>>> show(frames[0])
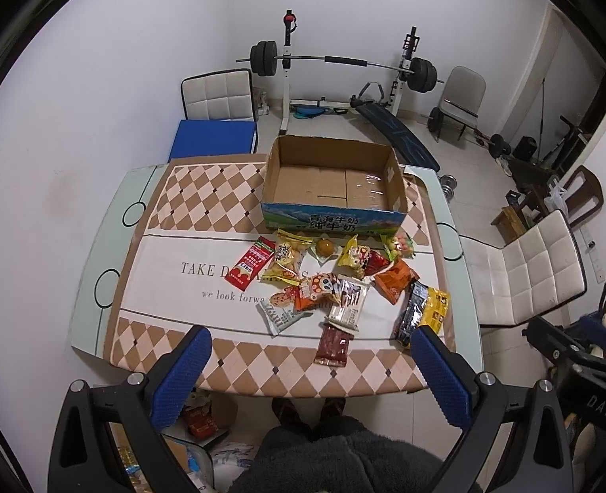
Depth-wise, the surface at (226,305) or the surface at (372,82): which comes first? Pretty sure it's the surface at (226,305).
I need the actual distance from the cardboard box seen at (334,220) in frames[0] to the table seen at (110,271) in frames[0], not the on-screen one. Best guess: 0.697 m.
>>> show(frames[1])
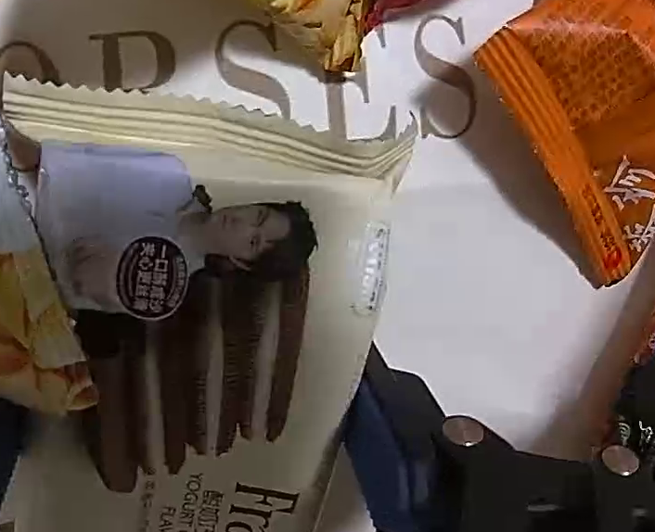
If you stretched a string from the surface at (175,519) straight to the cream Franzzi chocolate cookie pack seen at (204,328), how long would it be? My estimate is 0.039 m.
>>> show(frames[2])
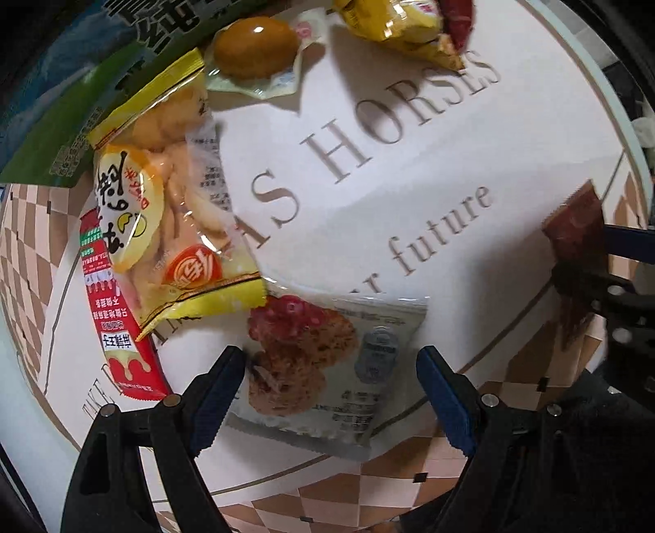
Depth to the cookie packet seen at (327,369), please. The camera is 0.117 m from the cookie packet seen at (327,369).
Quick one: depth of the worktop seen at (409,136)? It's roughly 0.096 m from the lens.
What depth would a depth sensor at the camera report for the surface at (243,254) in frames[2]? That's 0.108 m.
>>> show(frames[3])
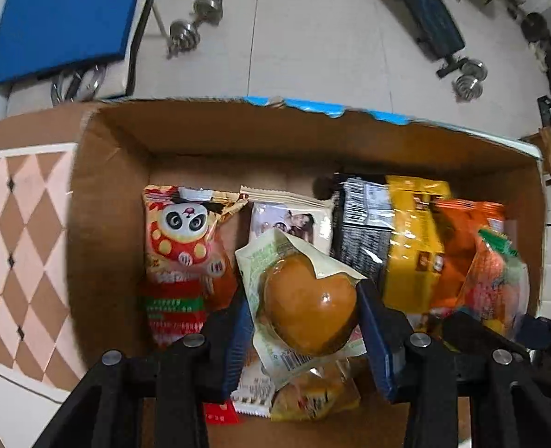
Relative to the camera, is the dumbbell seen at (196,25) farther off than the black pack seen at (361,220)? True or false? True
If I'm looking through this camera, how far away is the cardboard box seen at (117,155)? Roughly 0.162 m.
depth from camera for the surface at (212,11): It's 0.960 m away.
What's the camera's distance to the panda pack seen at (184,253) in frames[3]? About 0.184 m.
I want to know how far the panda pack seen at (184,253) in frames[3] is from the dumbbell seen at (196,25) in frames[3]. Approximately 1.238 m.
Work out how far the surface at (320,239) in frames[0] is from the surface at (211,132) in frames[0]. They're about 0.943 m apart.
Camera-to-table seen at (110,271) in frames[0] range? Looks like 0.587 m.
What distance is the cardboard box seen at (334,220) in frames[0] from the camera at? I'd estimate 0.605 m.
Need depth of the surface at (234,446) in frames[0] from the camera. I'd say 0.855 m.
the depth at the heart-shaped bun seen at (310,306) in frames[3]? Around 0.109 m.
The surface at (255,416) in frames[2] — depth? About 0.126 m from the camera.
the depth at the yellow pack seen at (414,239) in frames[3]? Somewhere near 0.210 m.
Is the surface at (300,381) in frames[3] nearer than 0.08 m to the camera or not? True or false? False
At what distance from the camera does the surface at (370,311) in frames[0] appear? Maybe 0.575 m.
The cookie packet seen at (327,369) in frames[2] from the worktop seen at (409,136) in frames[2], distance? Roughly 0.116 m in a straight line.
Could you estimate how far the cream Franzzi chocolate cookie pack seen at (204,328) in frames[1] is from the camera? Maybe 0.091 m.
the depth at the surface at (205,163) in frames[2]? It's 0.101 m away.
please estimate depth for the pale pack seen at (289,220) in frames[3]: About 0.205 m.
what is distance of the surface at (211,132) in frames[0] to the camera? Depth: 1.145 m.
